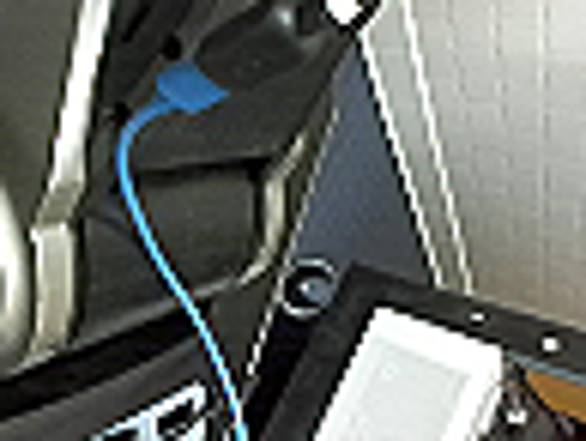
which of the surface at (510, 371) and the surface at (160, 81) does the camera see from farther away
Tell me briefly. The surface at (510, 371), by depth.
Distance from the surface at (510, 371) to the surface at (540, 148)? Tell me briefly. Approximately 57.3 centimeters.
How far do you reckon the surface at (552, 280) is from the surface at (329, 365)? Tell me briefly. approx 109.3 centimeters
